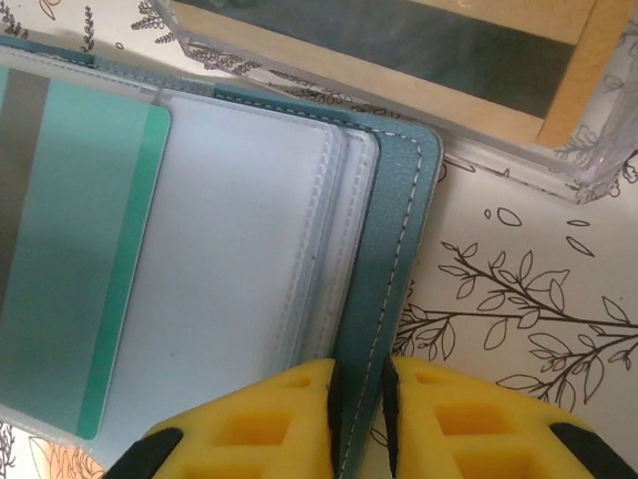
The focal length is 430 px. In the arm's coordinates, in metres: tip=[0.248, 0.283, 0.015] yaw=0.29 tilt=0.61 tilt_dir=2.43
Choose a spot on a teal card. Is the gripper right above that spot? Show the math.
Teal card: pixel (82, 149)
Where the gripper would land: (363, 377)
Gap right in the picture ~ -0.068 m
Gap up in the picture ~ 0.054 m
Picture right, in the arm's axes = (cos(yaw), sin(yaw)) = (cos(0.29), sin(0.29)) = (0.958, 0.286)
Picture up, in the arm's axes = (-sin(yaw), cos(yaw)) = (-0.286, 0.958)
Move = gap right * picture right + gap up * picture up = -0.068 * (0.958, 0.286) + 0.054 * (-0.286, 0.958) = (-0.081, 0.032) m
Goal = tip + move = (0.248, 0.283) + (-0.081, 0.032) = (0.167, 0.315) m
Distance to move = sqrt((-0.081)**2 + 0.032**2) = 0.087 m
Lined up (within 0.02 m)? 0.087 >= 0.02, so no
